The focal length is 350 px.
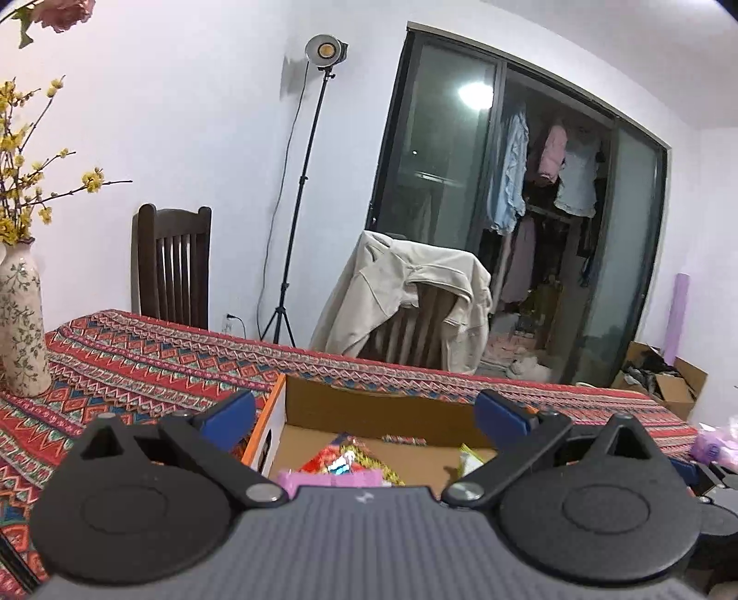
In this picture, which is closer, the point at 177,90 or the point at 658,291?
the point at 177,90

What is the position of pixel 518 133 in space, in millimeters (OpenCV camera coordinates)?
(1209, -1365, 2268)

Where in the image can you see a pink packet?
(330,478)

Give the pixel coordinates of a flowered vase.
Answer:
[21,323]

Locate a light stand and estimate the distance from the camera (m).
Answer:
[292,234], 1.730 m

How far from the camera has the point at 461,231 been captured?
6.683ft

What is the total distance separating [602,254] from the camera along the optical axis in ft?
6.780

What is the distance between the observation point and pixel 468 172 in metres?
1.946

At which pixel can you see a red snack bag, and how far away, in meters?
(342,457), 0.311 meters

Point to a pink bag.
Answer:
(715, 443)

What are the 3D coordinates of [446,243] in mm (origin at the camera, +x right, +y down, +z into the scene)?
(508, -394, 2076)

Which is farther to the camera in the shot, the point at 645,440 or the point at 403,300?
the point at 403,300

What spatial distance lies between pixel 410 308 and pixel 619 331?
218.1cm

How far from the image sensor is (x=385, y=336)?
1242mm

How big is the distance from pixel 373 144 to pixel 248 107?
0.785 metres

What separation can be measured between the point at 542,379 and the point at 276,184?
250.3cm

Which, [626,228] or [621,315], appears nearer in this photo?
[626,228]

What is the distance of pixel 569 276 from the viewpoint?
3435 mm

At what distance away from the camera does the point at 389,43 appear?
62.66 inches

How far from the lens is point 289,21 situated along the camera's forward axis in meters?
1.225

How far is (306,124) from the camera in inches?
62.65

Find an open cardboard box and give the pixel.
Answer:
(270, 425)

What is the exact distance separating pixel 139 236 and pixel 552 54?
100.97 inches
